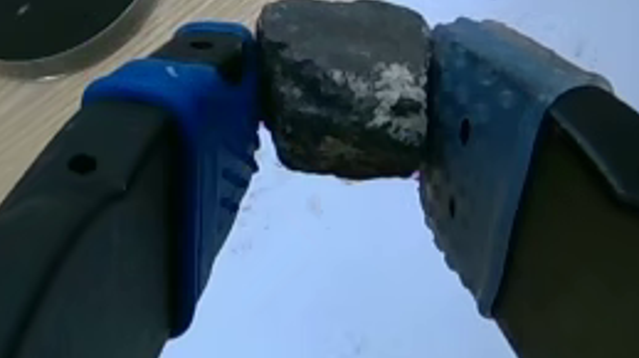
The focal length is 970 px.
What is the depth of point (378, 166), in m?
0.141
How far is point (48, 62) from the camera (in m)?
0.352
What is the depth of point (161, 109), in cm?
11.4
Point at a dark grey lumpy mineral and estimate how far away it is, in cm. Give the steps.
Pixel: (346, 85)
Opposite edges: (260, 87), (428, 87)
Apparent span = 428 - 260 = 168 px
Physical span ~ 2.4 cm
Distance from the camera = focal length * physical span / apparent span = 970 * 2.4 / 168 = 13.9 cm
